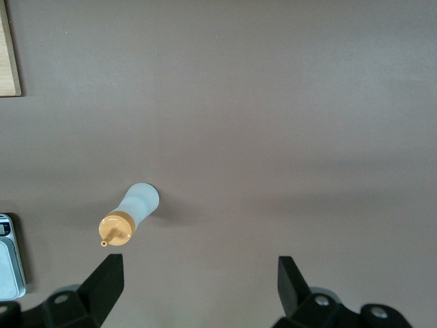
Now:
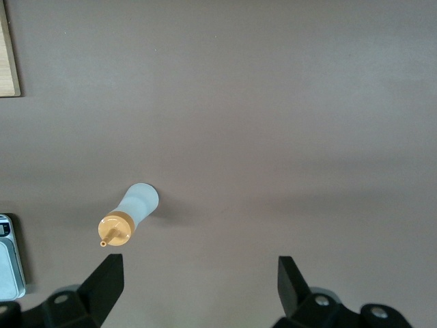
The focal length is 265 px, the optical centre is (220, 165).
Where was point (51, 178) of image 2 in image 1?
[52, 177]
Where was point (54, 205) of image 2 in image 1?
[54, 205]
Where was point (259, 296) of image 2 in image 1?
[259, 296]
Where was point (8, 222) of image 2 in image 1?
[8, 221]
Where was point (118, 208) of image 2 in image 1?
[119, 208]
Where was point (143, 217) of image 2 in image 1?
[143, 217]
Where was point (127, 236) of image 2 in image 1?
[127, 235]
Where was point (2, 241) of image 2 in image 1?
[2, 241]
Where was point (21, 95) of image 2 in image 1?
[22, 94]
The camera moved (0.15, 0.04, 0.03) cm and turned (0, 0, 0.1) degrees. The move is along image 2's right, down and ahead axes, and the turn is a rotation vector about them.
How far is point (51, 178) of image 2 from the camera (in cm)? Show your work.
Match in image 1: (52, 177)
Lens distortion: small
With the camera's turn undone = (52, 177) rotated by (0, 0, -0.1) degrees = (52, 177)
Parallax in x = 52 - 51 = 1 px, too small to triangulate
Depth ≈ 56.4 cm
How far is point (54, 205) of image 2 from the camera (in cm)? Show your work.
Match in image 1: (54, 205)
Lens distortion: small
With the camera's turn undone = (54, 205) rotated by (0, 0, -0.1) degrees = (54, 205)
Parallax in x = 54 - 54 = 0 px, too small to triangulate
Depth ≈ 57.7 cm
